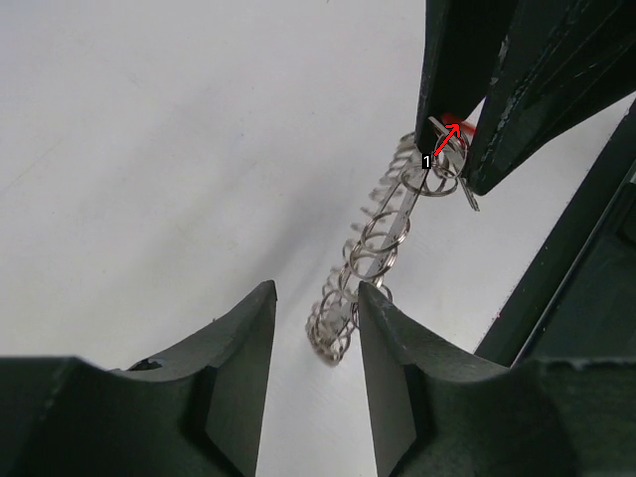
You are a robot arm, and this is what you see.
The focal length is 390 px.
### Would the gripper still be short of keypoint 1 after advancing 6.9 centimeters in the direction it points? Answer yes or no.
no

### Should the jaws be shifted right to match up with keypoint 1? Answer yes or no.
yes

